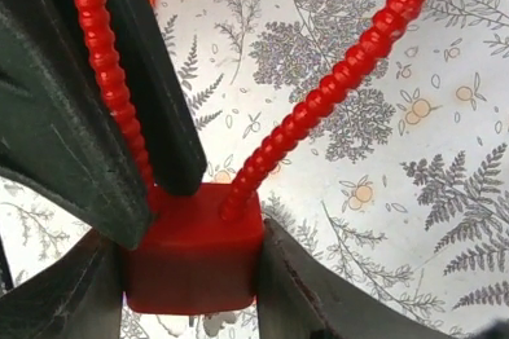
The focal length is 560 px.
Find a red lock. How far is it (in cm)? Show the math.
Pixel: (191, 269)
Endpoints: (193, 196), (193, 315)
Span in pixels = 315 - 196 = 119 px
Actual span ~ 3.0 cm
Distance from the camera = focal length * actual span / span in pixels = 560 * 3.0 / 119 = 14.1 cm
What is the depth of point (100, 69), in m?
0.105
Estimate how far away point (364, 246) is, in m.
0.323
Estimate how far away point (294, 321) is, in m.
0.084
